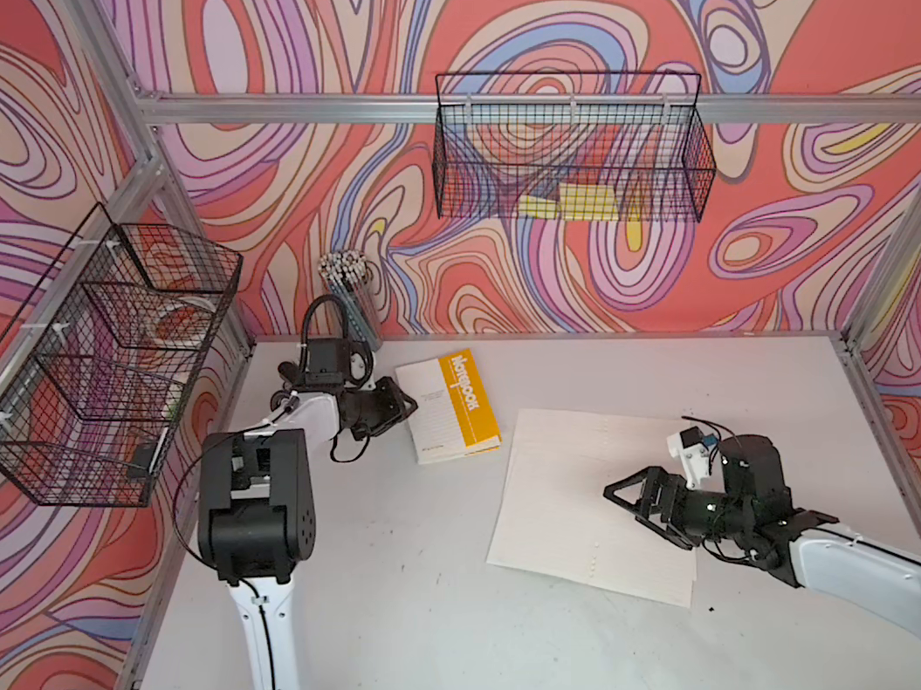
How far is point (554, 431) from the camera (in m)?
1.07
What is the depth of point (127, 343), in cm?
83.9
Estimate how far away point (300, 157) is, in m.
0.98
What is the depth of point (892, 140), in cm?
97.4
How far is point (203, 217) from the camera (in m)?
1.04
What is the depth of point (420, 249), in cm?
111.2
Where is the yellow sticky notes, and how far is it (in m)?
(570, 202), 0.837 m
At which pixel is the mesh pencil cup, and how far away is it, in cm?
(347, 271), 106.7 cm
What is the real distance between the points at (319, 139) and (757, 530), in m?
0.82
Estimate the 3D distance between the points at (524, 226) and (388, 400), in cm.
38.4
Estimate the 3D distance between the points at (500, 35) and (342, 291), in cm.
46.6
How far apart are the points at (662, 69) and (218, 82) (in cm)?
62.1
